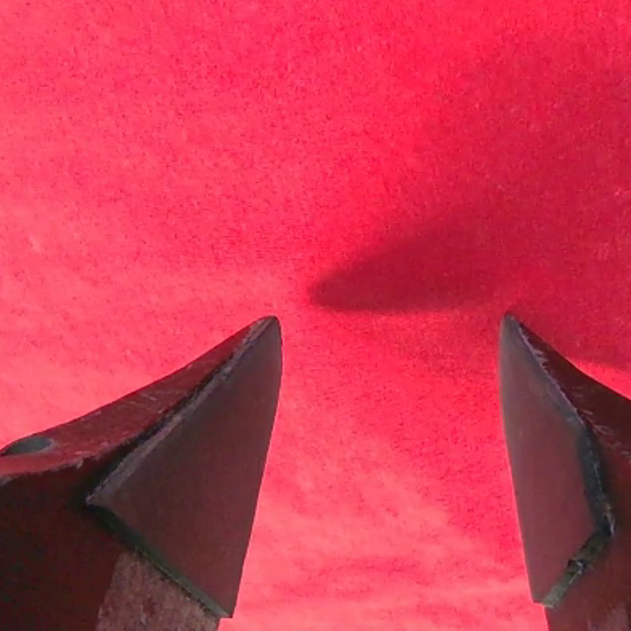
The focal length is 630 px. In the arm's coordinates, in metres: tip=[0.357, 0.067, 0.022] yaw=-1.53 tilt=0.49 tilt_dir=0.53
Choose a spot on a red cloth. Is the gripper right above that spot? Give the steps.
Red cloth: pixel (384, 113)
Going straight down, the gripper lands at: (397, 313)
Offset right in the image ≈ -0.003 m
Offset up in the image ≈ 0.049 m
Image right, in the arm's axes = (cos(yaw), sin(yaw)) = (cos(-1.53), sin(-1.53)) = (0.041, -0.999)
Image up, in the arm's axes = (-sin(yaw), cos(yaw)) = (0.999, 0.041)
Move = offset right × image right + offset up × image up = -0.003 × (0.041, -0.999) + 0.049 × (0.999, 0.041) = (0.049, 0.005) m
Target = tip + move = (0.357, 0.067) + (0.049, 0.005) = (0.406, 0.072) m
Distance to move = √(0.049² + 0.005²) = 0.049 m
Lined up (within 0.02 m)? 0.049 ≥ 0.02, so no
